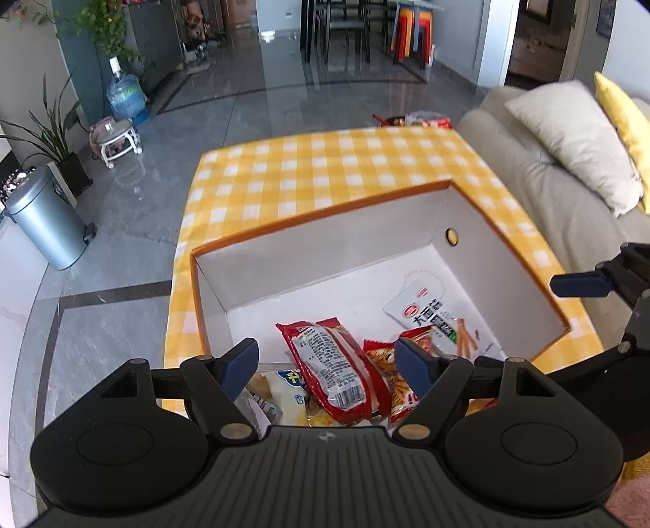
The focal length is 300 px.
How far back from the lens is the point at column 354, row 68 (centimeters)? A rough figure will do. 212 centimetres.
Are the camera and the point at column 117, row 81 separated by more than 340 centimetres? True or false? False.
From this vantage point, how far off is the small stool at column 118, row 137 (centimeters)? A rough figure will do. 128 centimetres.
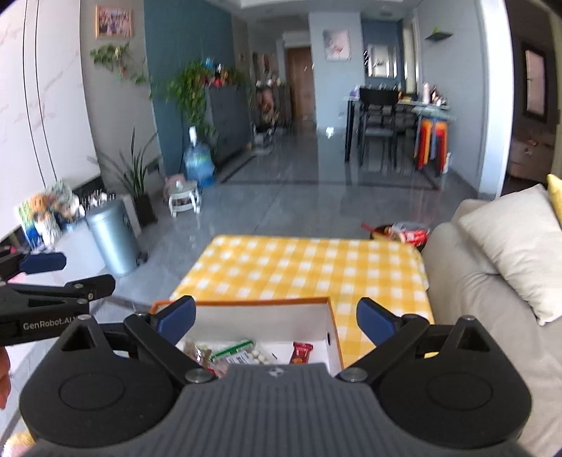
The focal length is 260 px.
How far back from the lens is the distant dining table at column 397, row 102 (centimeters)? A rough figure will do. 223 centimetres.
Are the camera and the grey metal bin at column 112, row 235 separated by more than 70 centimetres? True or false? True.
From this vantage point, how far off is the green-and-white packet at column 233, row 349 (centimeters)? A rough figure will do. 42 centimetres.
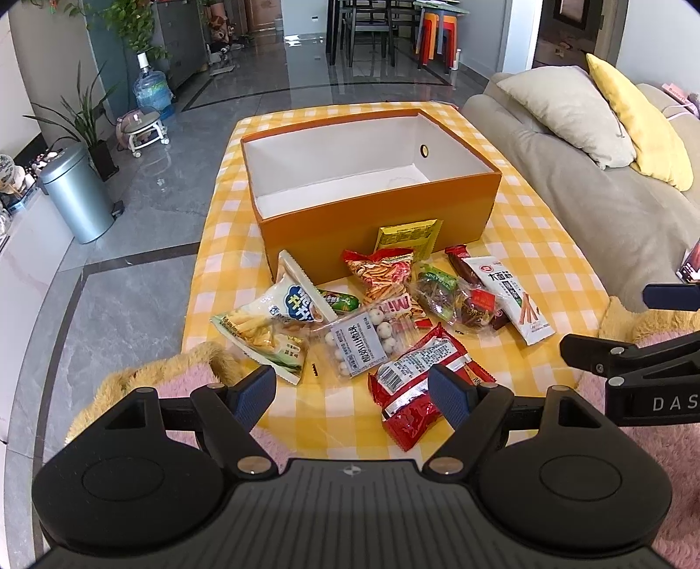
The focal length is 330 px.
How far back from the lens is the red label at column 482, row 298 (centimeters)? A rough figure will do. 33 centimetres.
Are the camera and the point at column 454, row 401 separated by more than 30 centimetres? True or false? False.
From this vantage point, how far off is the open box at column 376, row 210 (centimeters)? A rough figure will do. 33 centimetres.
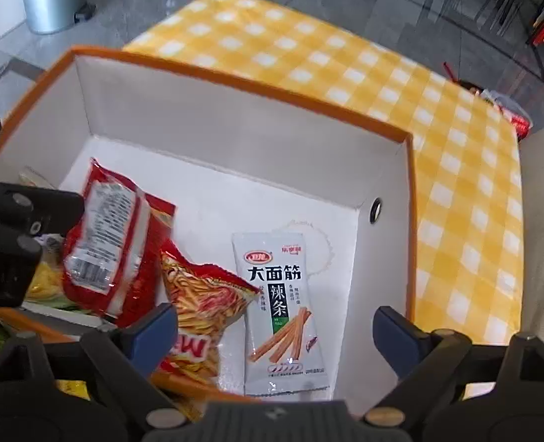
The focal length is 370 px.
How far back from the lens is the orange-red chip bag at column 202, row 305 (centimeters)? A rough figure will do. 24 centimetres.
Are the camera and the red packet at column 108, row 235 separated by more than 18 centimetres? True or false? True.
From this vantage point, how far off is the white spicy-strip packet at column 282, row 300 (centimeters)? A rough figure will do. 29 centimetres.
